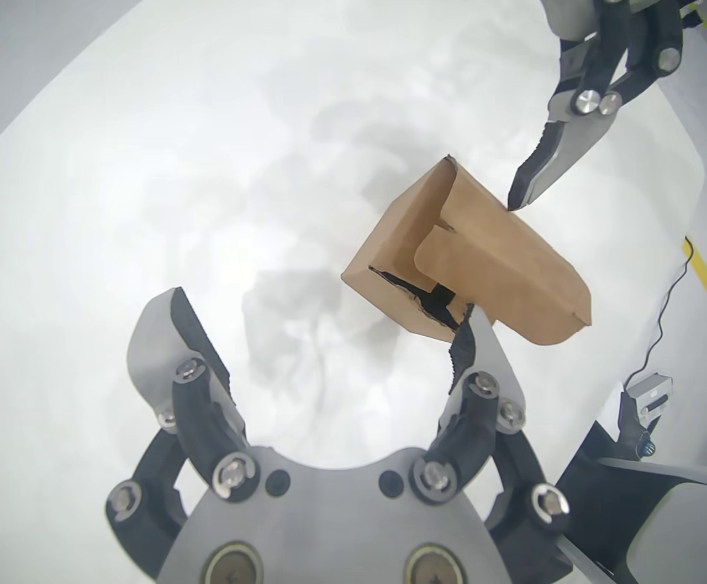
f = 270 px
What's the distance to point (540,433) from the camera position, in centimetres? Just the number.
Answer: 26.1
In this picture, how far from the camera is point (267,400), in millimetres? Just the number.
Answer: 207
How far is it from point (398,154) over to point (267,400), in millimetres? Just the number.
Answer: 233
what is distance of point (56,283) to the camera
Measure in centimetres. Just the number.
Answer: 17.6
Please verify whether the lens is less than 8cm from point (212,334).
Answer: no
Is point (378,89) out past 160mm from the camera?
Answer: yes
